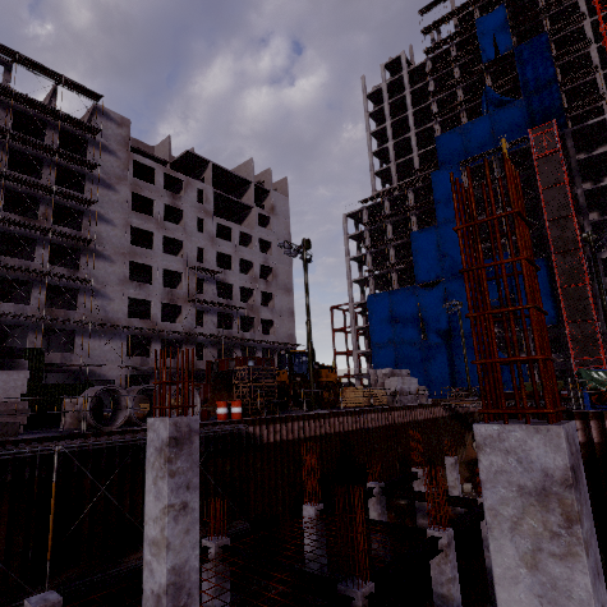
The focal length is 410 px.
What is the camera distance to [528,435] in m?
3.24

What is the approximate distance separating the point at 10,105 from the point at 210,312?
28.5 m

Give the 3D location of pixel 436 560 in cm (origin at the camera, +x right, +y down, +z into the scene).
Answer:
(405, 795, 1301)

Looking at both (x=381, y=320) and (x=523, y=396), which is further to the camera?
(x=381, y=320)

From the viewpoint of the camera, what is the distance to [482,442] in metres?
3.42

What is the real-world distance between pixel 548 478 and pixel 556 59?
72.4 meters

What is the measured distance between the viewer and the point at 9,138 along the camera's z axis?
34341 millimetres

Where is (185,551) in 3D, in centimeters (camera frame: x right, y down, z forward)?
(-177, 371, 593)

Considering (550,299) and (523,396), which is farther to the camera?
(550,299)

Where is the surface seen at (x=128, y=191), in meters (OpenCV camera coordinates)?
(-19.37, -12.37, 43.51)

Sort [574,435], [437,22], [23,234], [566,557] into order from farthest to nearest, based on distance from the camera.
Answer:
[437,22] → [23,234] → [574,435] → [566,557]

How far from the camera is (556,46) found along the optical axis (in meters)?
61.4

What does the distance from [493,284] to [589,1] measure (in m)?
41.0

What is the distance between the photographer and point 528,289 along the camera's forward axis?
3446 mm

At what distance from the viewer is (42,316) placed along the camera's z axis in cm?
3277

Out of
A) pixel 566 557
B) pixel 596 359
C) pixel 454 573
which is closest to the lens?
pixel 566 557

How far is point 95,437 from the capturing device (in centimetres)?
1358

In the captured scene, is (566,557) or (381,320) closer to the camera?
(566,557)

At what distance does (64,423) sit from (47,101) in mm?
38345

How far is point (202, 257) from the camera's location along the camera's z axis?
52.8m

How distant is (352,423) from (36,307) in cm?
2863

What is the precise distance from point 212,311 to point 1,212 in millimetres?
24084

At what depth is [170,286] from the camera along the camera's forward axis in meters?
49.5
